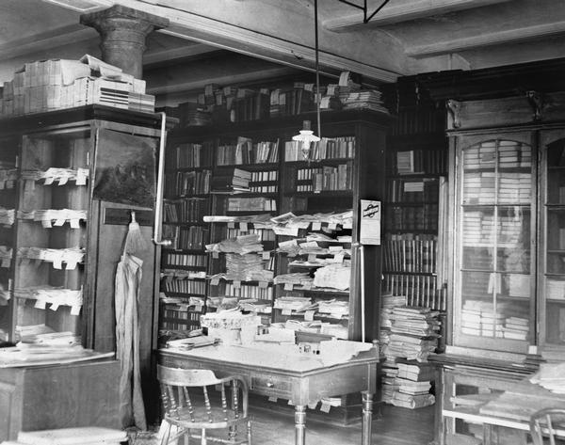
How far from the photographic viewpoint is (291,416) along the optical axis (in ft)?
23.1

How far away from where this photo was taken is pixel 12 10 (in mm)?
7957

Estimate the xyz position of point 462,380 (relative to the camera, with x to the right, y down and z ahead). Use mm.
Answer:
(1370, 1202, 5688)

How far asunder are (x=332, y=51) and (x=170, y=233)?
319 cm

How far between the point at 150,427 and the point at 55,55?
509 centimetres

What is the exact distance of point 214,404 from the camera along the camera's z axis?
7.38 m

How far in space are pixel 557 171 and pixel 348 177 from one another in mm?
2173

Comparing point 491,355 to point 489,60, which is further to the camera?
point 489,60

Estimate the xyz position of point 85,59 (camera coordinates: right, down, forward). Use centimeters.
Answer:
(-149, -123, 566)

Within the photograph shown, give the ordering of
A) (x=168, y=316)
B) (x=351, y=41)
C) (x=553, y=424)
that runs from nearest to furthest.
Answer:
(x=553, y=424)
(x=351, y=41)
(x=168, y=316)

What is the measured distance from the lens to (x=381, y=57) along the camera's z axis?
7898 millimetres

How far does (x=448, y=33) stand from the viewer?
777 centimetres

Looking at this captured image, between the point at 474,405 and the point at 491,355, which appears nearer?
the point at 474,405

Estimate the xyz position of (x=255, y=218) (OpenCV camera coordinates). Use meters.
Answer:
(-0.28, -0.04, 7.91)

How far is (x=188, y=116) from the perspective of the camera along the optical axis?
870cm

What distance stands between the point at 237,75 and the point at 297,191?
2.16 meters

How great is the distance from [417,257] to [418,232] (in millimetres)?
284

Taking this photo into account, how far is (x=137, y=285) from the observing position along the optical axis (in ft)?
17.8

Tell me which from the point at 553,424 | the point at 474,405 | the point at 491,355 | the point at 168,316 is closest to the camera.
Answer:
the point at 553,424

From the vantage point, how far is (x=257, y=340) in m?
5.64

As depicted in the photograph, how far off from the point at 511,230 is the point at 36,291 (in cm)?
378

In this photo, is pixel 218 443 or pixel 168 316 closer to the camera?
pixel 218 443

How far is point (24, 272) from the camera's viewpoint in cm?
628
